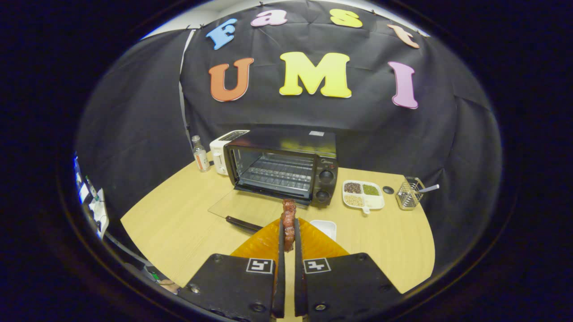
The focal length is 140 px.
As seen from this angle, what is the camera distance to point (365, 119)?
61.2cm

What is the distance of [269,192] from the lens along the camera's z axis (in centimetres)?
47.0

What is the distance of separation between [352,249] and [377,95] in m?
0.734

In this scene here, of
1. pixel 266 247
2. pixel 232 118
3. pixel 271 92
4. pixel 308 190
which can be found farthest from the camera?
pixel 232 118

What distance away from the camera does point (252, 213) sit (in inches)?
16.36

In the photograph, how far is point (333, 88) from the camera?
581 millimetres

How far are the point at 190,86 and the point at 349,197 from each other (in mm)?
1194

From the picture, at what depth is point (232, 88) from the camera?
26.25 inches

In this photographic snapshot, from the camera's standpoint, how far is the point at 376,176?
573 mm

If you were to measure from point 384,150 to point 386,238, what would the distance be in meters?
0.546

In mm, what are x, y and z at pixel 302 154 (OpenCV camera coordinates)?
(31, -25, 364)

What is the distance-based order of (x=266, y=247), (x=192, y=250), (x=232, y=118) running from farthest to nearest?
(x=232, y=118), (x=192, y=250), (x=266, y=247)

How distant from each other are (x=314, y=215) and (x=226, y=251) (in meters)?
0.283

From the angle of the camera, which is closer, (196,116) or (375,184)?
(375,184)

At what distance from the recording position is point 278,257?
75 millimetres

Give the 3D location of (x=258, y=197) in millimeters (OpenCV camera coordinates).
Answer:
(-113, 136, 481)

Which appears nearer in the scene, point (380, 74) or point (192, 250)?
point (192, 250)

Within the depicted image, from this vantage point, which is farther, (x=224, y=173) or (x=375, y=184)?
(x=224, y=173)

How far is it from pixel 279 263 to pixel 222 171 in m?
0.587

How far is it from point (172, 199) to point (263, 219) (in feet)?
1.348

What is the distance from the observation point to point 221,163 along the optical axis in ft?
1.830

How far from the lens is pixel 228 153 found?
0.432 meters

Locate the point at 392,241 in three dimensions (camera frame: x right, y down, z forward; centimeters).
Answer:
(30.3, 26.9, 27.8)
